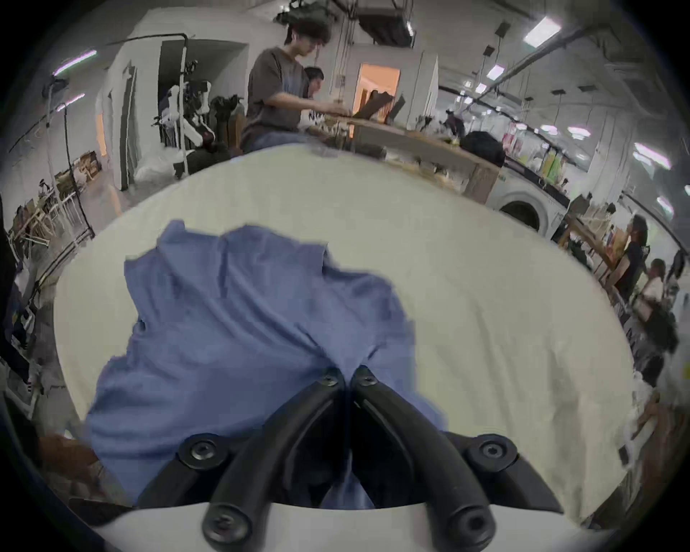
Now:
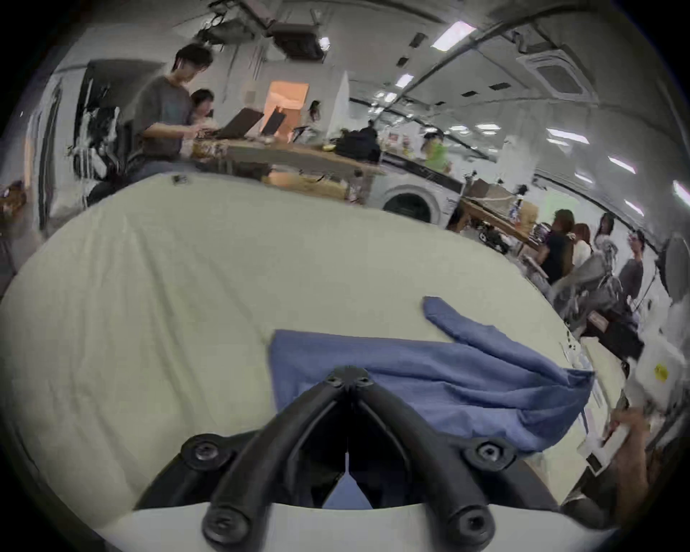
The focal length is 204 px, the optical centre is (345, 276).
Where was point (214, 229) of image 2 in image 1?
[408, 214]
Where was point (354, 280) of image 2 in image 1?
[526, 284]
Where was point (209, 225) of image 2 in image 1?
[401, 209]
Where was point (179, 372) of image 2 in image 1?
[455, 354]
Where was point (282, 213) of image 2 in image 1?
[449, 208]
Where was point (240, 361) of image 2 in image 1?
[493, 342]
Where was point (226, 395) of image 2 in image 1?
[492, 370]
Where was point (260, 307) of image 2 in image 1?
[487, 298]
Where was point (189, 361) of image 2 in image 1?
[460, 343]
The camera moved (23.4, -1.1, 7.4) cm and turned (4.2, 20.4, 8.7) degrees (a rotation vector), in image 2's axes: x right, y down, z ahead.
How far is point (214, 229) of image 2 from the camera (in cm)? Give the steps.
In image 1: (408, 214)
Lens distortion: too large to triangulate
Estimated depth ≈ 35.9 cm
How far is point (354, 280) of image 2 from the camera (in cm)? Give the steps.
In image 1: (526, 284)
Lens distortion: too large to triangulate
Estimated depth ≈ 37.0 cm
